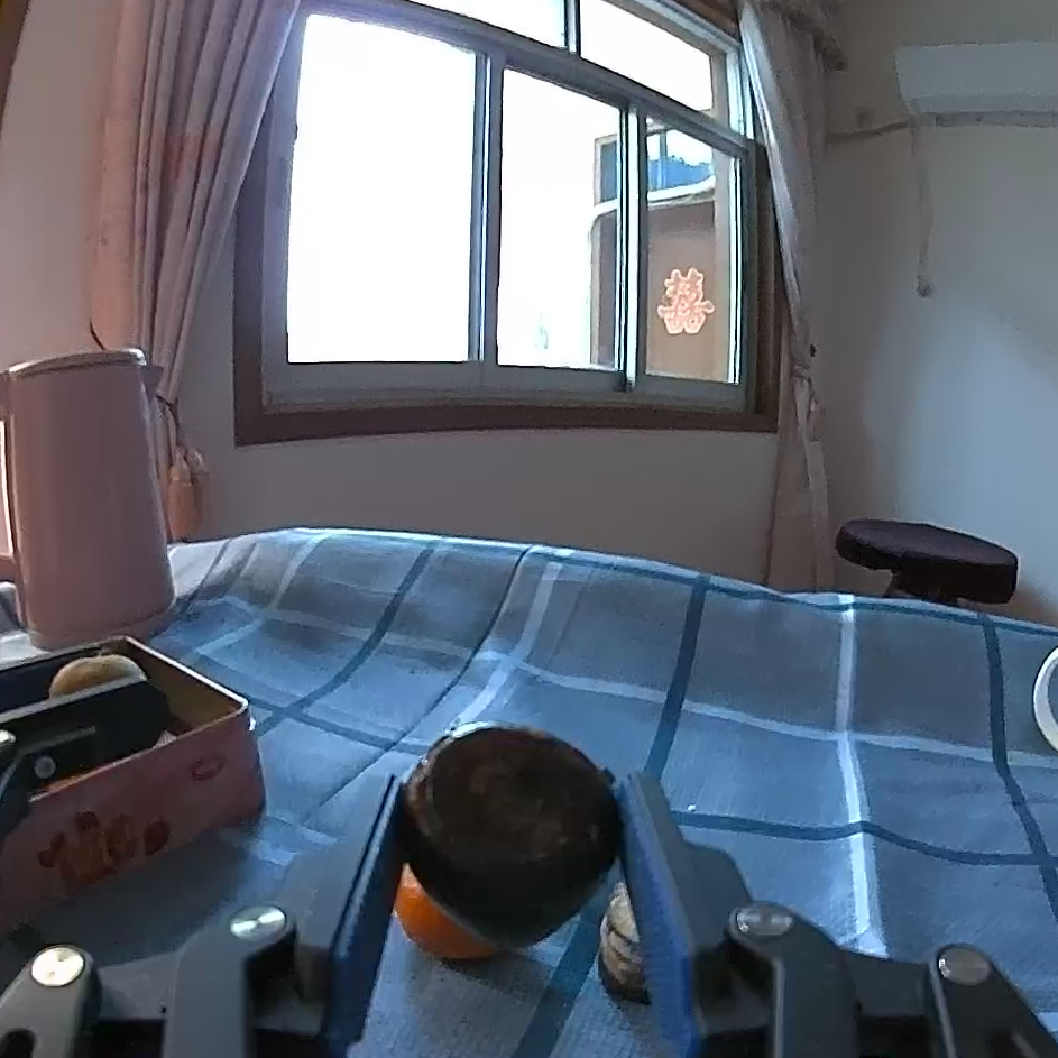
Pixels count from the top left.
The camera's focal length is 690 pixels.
<question>What's the grasp width for the dark wrinkled round fruit seen at (511, 818) in meters?</question>
<answer>0.036 m</answer>
<question>What distance is the dark wrinkled round fruit seen at (511, 818) from the camera at in meters?</question>
<answer>0.108 m</answer>
